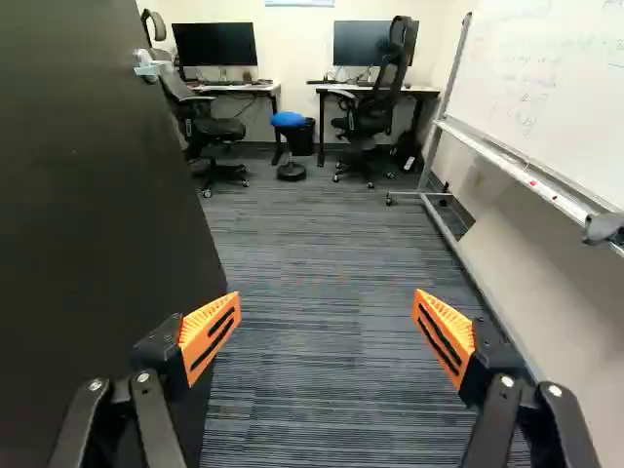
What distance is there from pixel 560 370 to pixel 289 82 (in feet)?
10.672

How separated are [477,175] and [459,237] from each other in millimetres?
467

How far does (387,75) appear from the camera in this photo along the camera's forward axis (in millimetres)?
1841

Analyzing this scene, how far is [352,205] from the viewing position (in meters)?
2.063

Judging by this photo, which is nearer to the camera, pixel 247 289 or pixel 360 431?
pixel 360 431

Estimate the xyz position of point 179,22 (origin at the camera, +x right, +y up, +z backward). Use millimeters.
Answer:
(-1467, 2321, -2391)

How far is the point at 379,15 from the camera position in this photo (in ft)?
7.515

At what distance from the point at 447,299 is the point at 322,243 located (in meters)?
0.833

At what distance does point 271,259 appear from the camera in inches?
59.39

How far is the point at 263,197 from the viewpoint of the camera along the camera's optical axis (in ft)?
7.116

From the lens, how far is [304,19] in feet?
7.665

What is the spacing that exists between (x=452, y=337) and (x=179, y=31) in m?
3.420

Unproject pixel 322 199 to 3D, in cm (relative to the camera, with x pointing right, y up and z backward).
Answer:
(2.0, 41.2, -214.5)

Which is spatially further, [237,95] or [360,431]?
[237,95]

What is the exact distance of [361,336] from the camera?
1100mm

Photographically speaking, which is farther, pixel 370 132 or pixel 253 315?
pixel 370 132

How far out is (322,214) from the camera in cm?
193.3

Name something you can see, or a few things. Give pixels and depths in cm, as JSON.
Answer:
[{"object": "door", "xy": [88, 234], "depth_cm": 38.4}]
